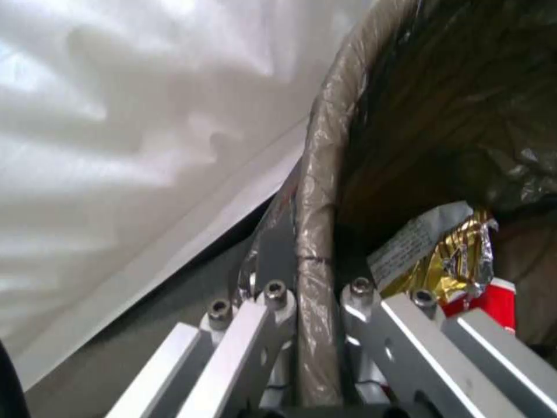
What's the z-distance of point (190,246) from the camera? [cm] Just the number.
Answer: 26.9
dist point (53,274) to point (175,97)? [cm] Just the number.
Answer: 15.1
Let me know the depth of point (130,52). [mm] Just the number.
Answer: 195
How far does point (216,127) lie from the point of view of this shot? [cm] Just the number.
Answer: 24.4
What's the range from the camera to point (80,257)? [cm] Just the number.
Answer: 23.9
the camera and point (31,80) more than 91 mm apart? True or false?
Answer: true
